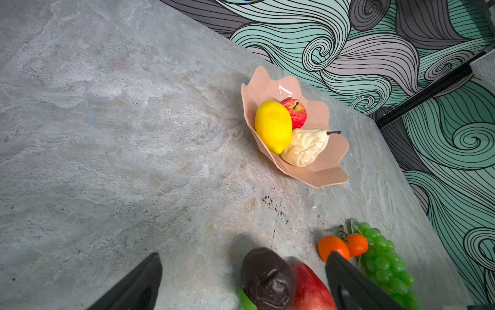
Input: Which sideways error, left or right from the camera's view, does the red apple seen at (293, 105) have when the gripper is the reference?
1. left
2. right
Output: 2
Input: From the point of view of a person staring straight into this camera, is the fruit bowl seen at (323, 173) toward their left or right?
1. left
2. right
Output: 1
